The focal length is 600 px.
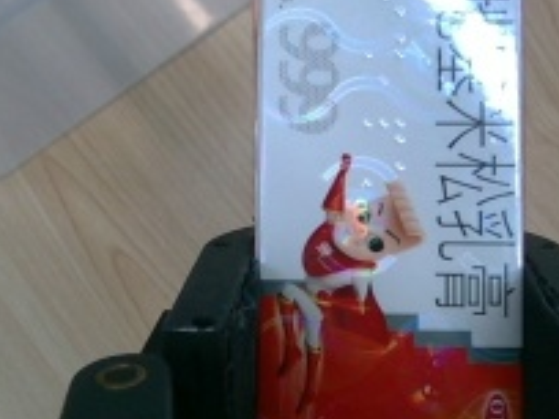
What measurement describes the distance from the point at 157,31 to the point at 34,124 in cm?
6.5

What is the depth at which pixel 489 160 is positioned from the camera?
0.088 metres

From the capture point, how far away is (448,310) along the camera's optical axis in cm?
8.6

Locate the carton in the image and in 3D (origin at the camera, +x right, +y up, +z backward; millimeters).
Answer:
[390, 223], at (17, -2, -89)

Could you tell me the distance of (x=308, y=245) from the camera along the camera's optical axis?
0.090 meters

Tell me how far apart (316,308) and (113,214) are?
0.180 metres

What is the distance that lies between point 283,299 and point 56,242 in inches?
7.29

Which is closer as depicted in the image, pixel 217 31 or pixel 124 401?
pixel 124 401

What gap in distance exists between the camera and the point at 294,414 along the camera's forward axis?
0.087 meters

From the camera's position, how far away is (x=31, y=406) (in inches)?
9.48

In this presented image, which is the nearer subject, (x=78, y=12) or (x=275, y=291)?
(x=275, y=291)

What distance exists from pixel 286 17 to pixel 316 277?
0.133 feet

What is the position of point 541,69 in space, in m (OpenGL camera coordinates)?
(0.120, 0.064, -0.267)

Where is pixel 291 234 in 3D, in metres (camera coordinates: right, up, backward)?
(0.002, -0.004, -0.090)

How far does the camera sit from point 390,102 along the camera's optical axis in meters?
0.091

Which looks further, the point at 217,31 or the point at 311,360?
the point at 217,31

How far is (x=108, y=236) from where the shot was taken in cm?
25.1

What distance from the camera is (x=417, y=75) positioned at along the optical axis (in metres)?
0.091
